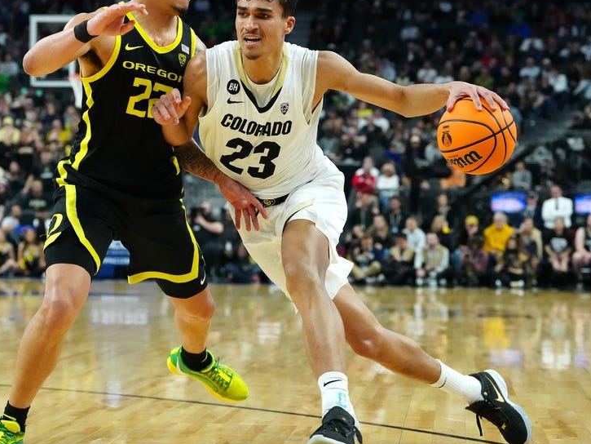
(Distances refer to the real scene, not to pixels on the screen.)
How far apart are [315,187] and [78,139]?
1.15m

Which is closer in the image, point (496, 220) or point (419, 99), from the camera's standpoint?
point (419, 99)

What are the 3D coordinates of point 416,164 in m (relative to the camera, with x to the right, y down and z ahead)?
(2.11, -1.01, 17.35)

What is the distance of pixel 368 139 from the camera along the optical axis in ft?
59.7

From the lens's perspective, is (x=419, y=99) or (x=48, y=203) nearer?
(x=419, y=99)

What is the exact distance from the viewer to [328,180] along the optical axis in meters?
4.74

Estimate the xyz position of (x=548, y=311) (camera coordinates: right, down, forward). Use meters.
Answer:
(2.98, 1.05, 11.82)

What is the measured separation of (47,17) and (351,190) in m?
5.63

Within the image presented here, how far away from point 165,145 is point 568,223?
12030 mm

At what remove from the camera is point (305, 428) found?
501 cm

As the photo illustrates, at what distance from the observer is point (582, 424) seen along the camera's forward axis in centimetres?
523

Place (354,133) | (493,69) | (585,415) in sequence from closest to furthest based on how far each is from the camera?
(585,415), (354,133), (493,69)

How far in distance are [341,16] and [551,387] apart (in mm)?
20043

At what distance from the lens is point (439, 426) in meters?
5.13

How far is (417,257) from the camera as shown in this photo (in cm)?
1559

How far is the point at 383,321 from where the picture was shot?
33.6ft

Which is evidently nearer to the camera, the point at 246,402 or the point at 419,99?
the point at 419,99

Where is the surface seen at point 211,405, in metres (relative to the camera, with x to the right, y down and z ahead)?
(-0.48, 1.04, 5.64)

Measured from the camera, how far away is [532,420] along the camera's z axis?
5.32 m

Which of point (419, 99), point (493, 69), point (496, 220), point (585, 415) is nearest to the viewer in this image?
point (419, 99)

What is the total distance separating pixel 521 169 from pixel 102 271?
24.3 feet

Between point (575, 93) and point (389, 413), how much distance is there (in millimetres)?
16101

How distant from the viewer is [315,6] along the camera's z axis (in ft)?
94.6
